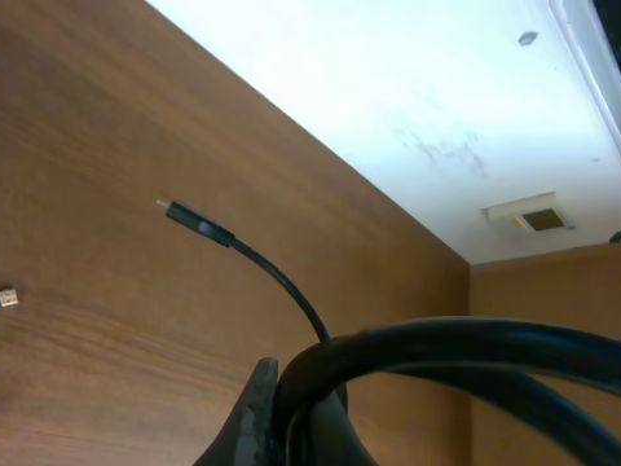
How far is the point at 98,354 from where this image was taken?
1.302 ft

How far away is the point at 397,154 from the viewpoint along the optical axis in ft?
2.37

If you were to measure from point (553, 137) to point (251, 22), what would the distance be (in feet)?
1.53

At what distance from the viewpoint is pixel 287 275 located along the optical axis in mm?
599

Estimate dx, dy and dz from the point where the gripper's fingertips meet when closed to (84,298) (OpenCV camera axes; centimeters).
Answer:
(-21.4, 2.9, 30.2)

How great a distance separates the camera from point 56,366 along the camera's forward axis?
1.209 ft

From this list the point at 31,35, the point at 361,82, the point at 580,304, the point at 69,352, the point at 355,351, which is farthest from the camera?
the point at 580,304

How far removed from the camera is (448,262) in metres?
0.97

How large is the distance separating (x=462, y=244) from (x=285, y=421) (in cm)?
96.9

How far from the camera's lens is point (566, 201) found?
0.77 meters

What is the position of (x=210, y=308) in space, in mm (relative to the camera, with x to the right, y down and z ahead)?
(-120, 90, 497)

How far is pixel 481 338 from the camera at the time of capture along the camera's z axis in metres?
0.06

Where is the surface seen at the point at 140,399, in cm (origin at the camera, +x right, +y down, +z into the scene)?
(-17.1, 16.7, 41.6)

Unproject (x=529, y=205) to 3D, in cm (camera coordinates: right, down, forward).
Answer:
(40.4, -5.1, 78.4)

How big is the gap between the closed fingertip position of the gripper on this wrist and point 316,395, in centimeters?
2.3

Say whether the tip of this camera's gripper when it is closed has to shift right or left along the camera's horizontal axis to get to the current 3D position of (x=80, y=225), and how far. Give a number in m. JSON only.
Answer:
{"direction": "left", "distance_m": 0.225}

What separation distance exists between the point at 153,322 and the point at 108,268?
0.243ft

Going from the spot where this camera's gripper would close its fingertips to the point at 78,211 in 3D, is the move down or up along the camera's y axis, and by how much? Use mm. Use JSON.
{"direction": "up", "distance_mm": 55}

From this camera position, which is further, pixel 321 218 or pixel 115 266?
pixel 321 218

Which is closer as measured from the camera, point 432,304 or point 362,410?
point 362,410

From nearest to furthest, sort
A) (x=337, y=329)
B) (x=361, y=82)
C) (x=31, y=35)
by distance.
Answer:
(x=31, y=35)
(x=361, y=82)
(x=337, y=329)

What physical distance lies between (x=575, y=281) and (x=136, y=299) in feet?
2.88

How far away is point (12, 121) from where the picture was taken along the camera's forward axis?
38.3 cm

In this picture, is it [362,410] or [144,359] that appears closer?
[144,359]

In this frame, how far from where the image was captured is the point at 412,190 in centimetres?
81.3

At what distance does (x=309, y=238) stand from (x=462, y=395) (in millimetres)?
527

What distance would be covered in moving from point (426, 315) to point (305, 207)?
14.74 inches
